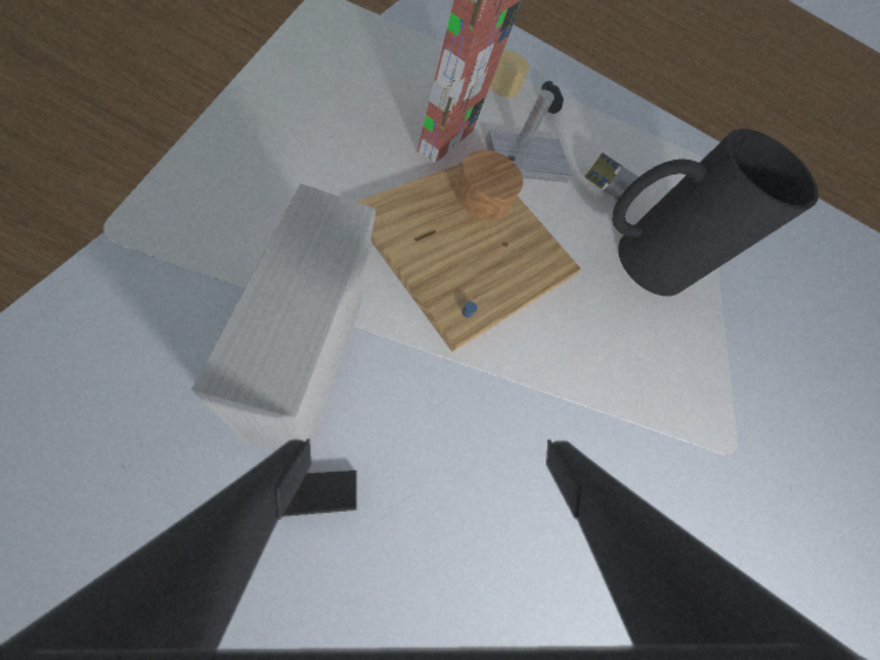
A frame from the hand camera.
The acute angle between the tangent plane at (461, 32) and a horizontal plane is 90 degrees.
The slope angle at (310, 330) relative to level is 0 degrees.
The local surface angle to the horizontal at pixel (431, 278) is 0 degrees.
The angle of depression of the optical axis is 61 degrees.
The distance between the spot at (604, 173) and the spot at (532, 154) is 6.9 cm.
